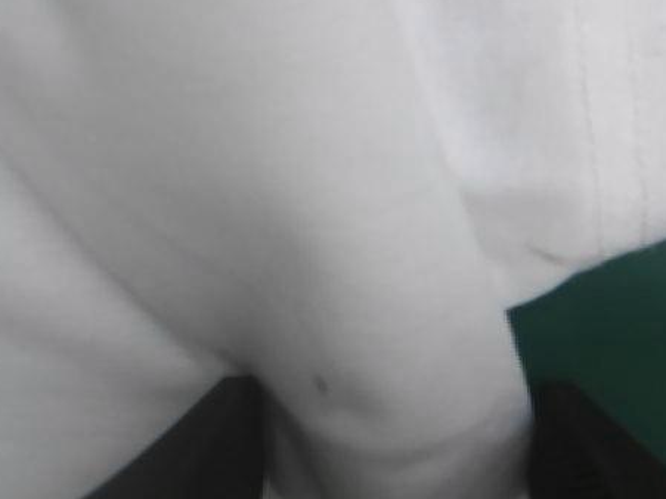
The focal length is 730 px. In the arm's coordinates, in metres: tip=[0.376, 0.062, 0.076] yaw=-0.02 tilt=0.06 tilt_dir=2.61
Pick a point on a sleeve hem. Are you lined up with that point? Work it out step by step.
Sleeve hem: pixel (656, 142)
Going straight down, the gripper lands at: (397, 432)
Error right in the picture ≈ 0.036 m
Error up in the picture ≈ 0.050 m
Picture right, in the arm's axes = (cos(yaw), sin(yaw)) = (cos(-0.02), sin(-0.02)) = (1.000, -0.020)
Picture up, in the arm's axes = (-sin(yaw), cos(yaw)) = (0.020, 1.000)
Move = error right × picture right + error up × picture up = 0.036 × (1.000, -0.020) + 0.050 × (0.020, 1.000) = (0.037, 0.049) m
Goal = tip + move = (0.376, 0.062) + (0.037, 0.049) = (0.413, 0.111) m
Distance to move = √(0.037² + 0.049²) = 0.061 m
Lined up (within 0.02 m)? 0.061 ≥ 0.02, so no
